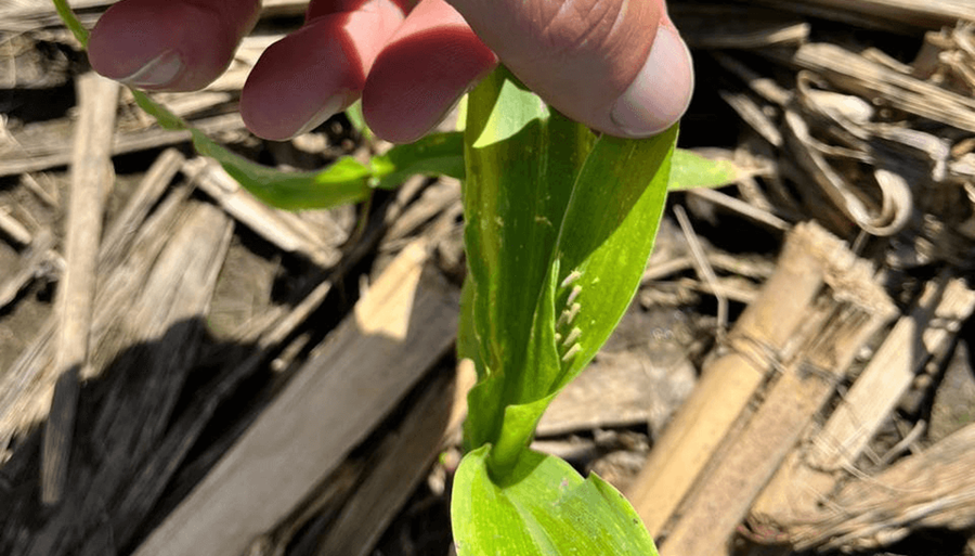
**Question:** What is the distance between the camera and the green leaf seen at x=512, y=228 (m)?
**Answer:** roughly 0.222 meters

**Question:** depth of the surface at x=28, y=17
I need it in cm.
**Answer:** roughly 28.3 centimeters

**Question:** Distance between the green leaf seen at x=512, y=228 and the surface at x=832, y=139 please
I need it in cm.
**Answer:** roughly 8.9 centimeters

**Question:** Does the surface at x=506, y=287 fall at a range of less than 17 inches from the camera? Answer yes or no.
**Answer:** yes

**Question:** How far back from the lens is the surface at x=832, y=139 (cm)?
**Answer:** roughly 27.9 centimeters

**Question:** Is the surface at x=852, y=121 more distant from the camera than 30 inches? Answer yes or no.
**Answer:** no

